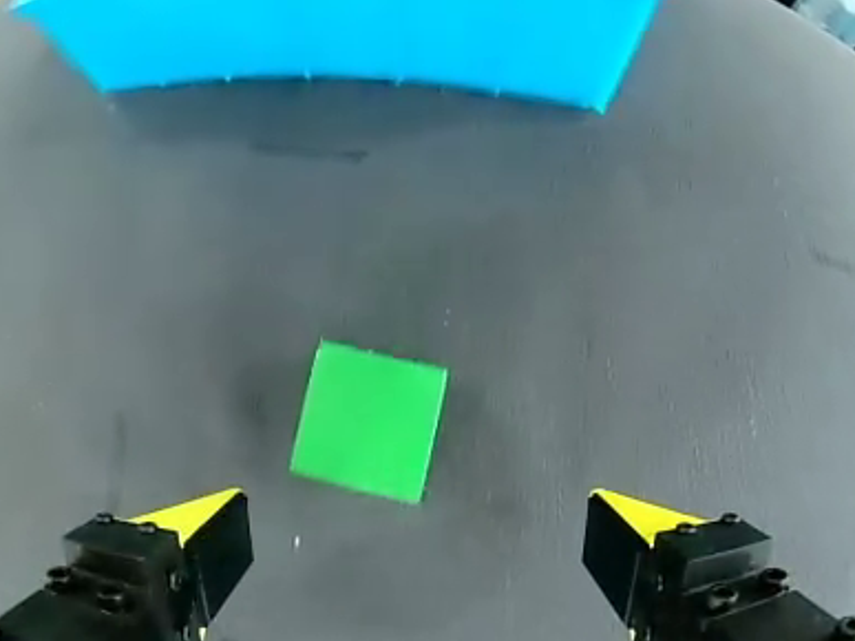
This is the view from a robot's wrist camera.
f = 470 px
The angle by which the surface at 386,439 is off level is 4 degrees.
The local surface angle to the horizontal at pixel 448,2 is 87 degrees.
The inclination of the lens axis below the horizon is 77 degrees.
